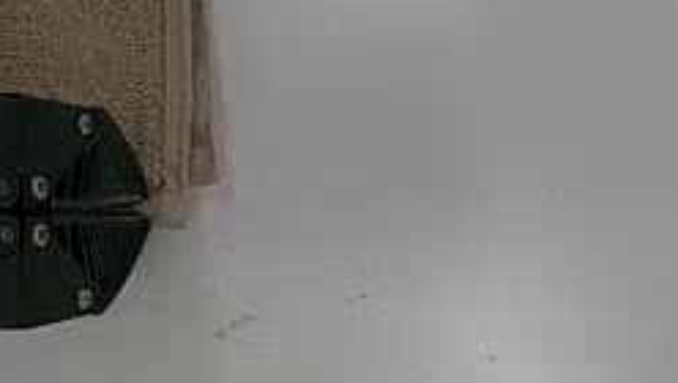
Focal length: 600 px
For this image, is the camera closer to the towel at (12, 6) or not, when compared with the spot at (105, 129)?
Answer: nope
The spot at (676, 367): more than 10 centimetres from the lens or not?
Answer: yep
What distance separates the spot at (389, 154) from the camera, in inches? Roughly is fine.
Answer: The spot at (389, 154) sits about 10 inches away.
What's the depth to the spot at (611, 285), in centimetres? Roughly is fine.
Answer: It's about 27 centimetres away.
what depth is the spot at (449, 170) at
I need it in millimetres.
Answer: Around 251 millimetres.
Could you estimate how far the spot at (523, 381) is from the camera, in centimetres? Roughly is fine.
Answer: It's roughly 24 centimetres from the lens.
